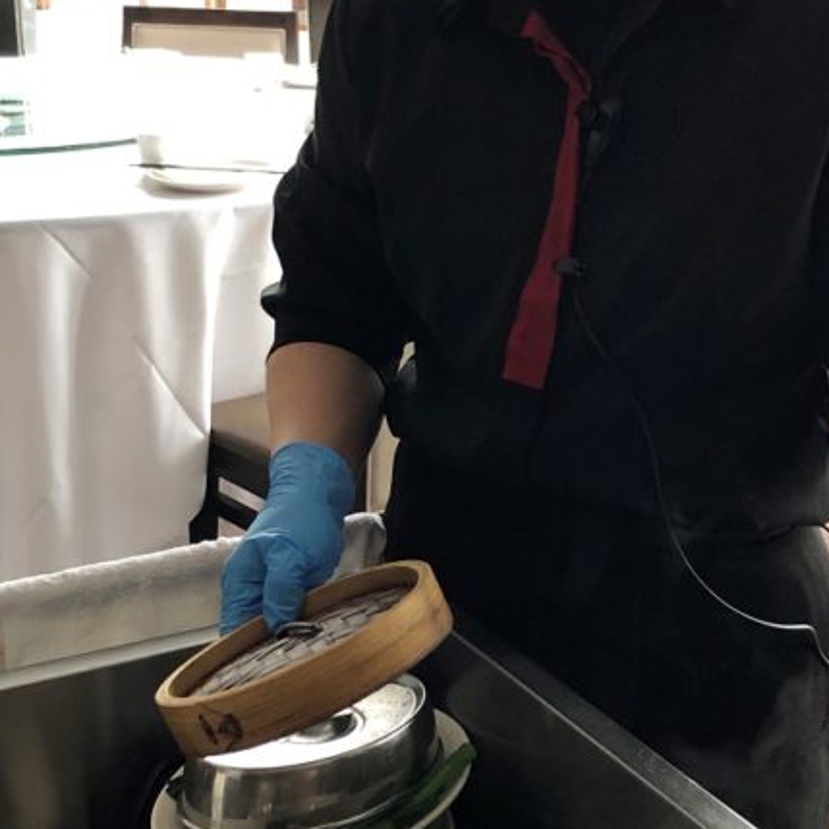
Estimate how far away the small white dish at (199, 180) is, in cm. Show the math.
Opposite edges: (140, 179), (243, 185)
Real span ≈ 16.0 cm
Span in pixels = √((243 − 140)² + (185 − 179)²) = 103 px
Focal length ≈ 1740 px
Distance from the camera = focal length × real span ÷ span in pixels = 1740 × 16.0 ÷ 103 = 270.3 cm
